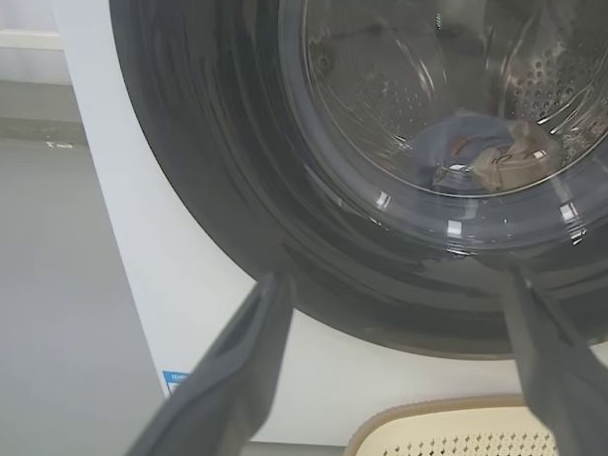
Tell me how far into the scene the drum at (570, 80) sits, measured from the camera. Measure in centimetres. Answer: 32.1 centimetres
Check which of the point at (102, 143) and the point at (27, 71) is farther from the camera. Answer: the point at (27, 71)
For this photo, is the point at (380, 242) or the point at (75, 299) closer to the camera? Answer: the point at (380, 242)
Going by depth from the camera, is the point at (41, 194) the nearer one relative to the point at (226, 116)? Answer: no
camera to the point at (214, 267) distance pls
Measure in centimetres. Answer: 43.9 centimetres
Work out how far the point at (214, 267) is from the drum at (570, 80). Measure in centimetres. Answer: 32.6 centimetres
Q: distance between the point at (75, 299) and the point at (27, 71)? Measure in centimetres. Answer: 75.8 centimetres
Find the distance between the point at (380, 242) and the point at (226, 116). Measure in centimetres. Answer: 14.7 centimetres
